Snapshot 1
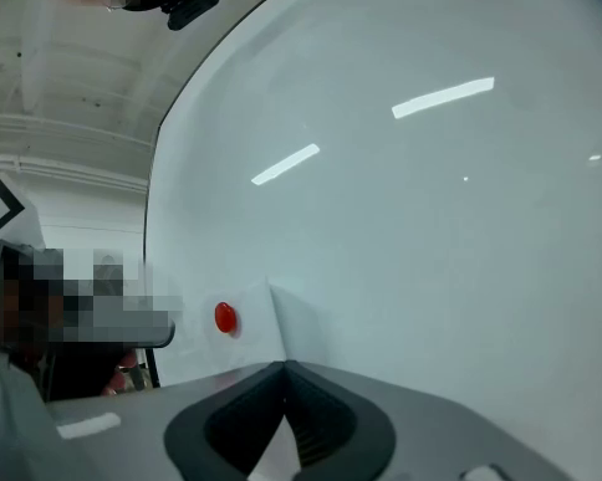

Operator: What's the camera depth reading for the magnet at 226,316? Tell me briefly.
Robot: Around 6 inches.
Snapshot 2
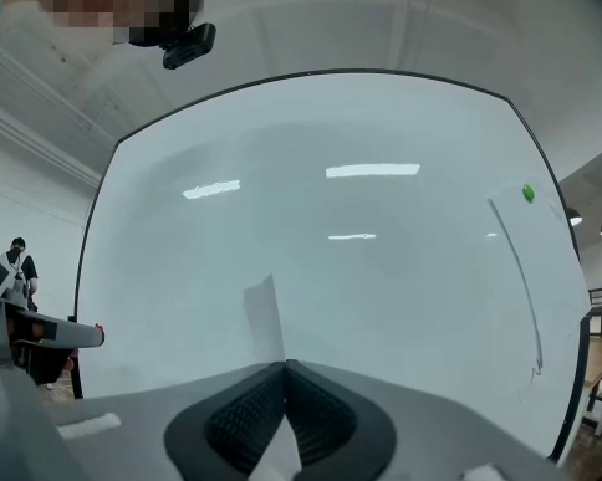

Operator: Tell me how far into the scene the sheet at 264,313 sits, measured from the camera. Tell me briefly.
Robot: Depth: 9 inches.
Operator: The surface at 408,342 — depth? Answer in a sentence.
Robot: The surface at 408,342 sits about 7 inches away.
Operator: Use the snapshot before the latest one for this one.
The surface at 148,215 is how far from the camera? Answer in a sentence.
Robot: It's about 15 inches away.
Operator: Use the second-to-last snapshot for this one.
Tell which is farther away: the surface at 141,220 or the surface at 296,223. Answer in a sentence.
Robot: The surface at 141,220 lies farther out.
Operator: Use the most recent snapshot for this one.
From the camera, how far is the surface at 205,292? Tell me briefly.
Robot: 9 inches.
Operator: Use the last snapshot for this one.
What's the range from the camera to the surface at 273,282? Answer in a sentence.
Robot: That's 9 inches.
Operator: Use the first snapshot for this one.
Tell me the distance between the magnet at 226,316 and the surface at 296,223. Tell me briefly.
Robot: roughly 4 inches
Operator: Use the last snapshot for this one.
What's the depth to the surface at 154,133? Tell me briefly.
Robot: Somewhere near 15 inches.
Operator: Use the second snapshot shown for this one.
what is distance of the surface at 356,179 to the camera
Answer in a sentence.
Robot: It's 10 inches away.
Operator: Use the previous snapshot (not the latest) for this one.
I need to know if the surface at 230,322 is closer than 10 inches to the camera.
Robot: Yes
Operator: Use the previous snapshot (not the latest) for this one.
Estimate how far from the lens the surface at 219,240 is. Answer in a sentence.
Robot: Its depth is about 7 inches.
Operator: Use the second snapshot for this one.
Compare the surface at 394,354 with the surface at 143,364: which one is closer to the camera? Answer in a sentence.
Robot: The surface at 394,354 is the nearer one.
